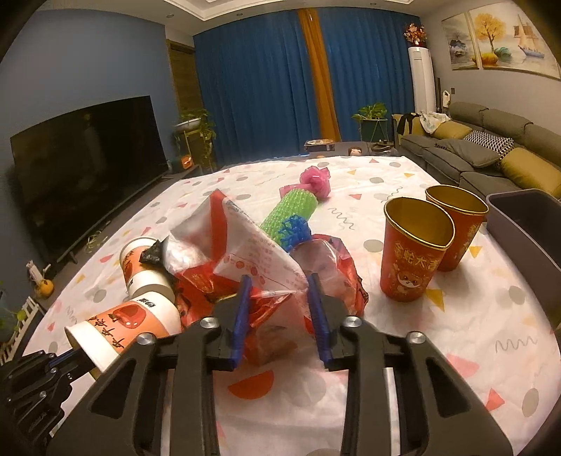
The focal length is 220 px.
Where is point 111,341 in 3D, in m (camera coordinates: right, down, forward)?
(-0.096, 0.064, 0.084)

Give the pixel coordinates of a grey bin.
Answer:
(526, 228)

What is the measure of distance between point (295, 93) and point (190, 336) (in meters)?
3.292

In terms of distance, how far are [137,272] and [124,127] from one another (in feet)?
5.838

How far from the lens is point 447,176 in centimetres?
125.8

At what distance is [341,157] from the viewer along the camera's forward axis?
0.583 m

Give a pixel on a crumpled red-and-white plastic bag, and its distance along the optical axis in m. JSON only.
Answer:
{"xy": [252, 260], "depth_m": 0.129}

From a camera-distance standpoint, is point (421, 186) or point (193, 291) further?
point (421, 186)

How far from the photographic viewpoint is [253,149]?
3.209 metres

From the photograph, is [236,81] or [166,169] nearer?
[166,169]

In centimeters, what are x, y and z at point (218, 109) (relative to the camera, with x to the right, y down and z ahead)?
(-93.4, -186.4, 290.3)

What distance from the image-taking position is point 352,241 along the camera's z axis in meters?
0.270

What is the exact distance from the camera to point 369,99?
254.4cm

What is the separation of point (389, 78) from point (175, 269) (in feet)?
11.661

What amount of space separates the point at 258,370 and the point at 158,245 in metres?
0.172

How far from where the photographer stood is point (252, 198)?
1.444 ft

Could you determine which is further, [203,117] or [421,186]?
[203,117]

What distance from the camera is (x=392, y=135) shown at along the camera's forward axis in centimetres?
242.1

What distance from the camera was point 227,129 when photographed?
3.076 m
